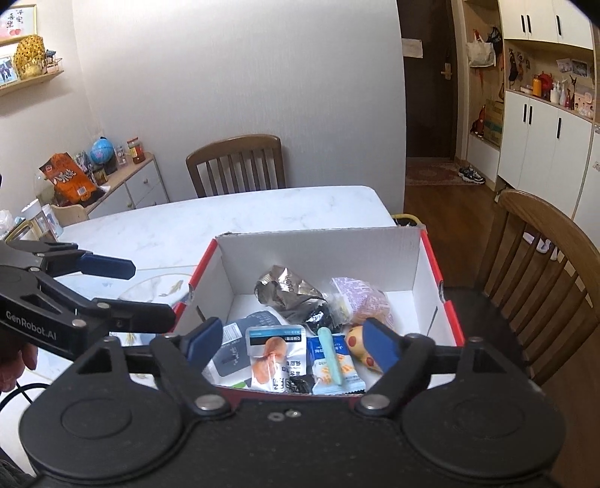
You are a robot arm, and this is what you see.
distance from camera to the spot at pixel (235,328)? ~11.9 in
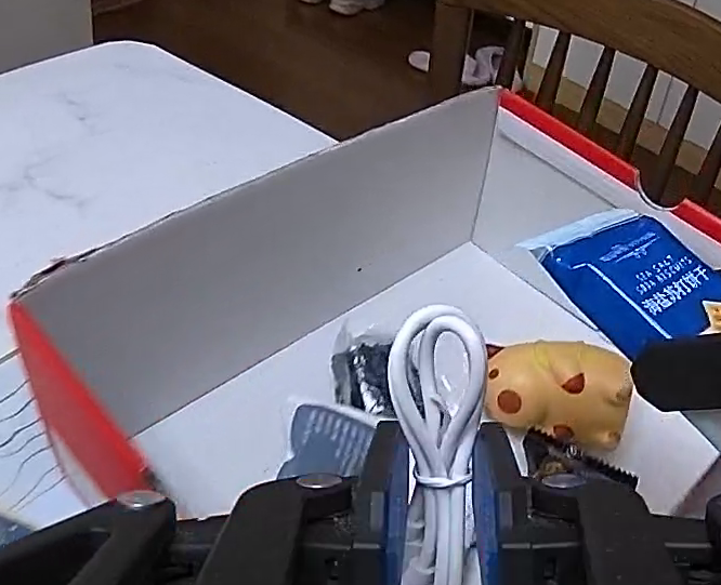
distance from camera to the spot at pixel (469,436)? ~5.9 in
